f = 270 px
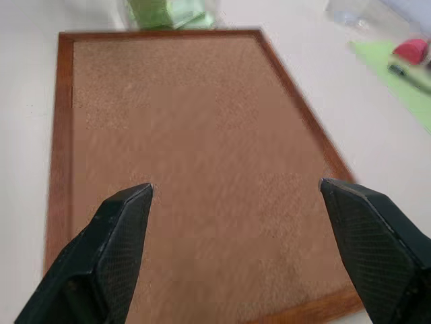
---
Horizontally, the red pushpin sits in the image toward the right.
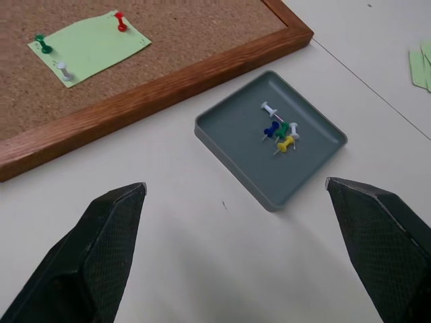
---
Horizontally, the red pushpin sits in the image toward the left.
